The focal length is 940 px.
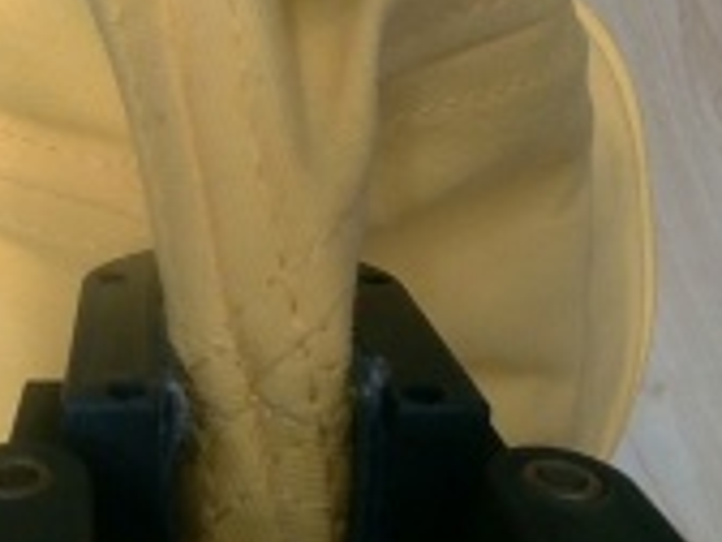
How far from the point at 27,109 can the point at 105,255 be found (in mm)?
20

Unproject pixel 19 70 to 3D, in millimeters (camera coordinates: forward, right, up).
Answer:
(105, -40, 24)

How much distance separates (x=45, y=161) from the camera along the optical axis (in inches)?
4.11

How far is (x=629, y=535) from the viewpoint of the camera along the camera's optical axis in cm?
7.1

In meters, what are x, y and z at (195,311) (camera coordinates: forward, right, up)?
(0.081, -0.015, -0.004)

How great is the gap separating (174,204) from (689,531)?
30.7 cm

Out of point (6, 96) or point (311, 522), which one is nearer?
point (311, 522)

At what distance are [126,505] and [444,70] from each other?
6.6 cm

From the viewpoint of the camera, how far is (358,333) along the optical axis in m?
0.09

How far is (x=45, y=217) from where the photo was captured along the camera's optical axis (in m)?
0.10

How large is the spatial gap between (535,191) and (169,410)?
0.08m

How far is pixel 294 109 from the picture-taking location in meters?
0.08

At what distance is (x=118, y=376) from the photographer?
77 millimetres

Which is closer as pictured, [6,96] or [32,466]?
[32,466]

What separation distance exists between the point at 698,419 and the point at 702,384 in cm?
1.2

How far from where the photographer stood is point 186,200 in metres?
0.08

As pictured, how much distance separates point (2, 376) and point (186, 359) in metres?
0.03

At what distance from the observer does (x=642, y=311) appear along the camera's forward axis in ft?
0.83

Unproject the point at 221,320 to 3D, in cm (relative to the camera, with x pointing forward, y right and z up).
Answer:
(8.1, -1.2, -0.4)

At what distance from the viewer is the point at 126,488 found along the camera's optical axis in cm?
7.5

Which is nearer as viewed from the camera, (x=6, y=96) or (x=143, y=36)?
(x=143, y=36)
